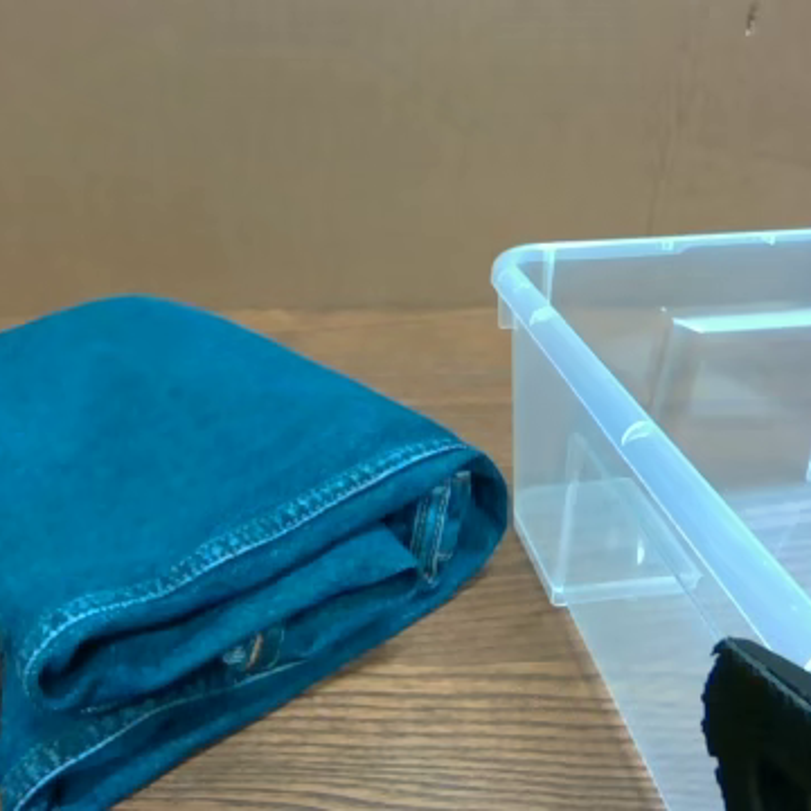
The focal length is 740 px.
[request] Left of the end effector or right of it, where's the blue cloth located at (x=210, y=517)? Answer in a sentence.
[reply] The blue cloth located at (x=210, y=517) lies to the gripper's left.
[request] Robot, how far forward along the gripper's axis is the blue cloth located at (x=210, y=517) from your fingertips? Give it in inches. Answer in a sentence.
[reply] Moving straight along its axis, the tool tip reaches the level of the blue cloth located at (x=210, y=517) after 6.5 in.
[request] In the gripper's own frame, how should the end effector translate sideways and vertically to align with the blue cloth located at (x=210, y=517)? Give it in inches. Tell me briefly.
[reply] It's 2.1 in left and 3.6 in down.
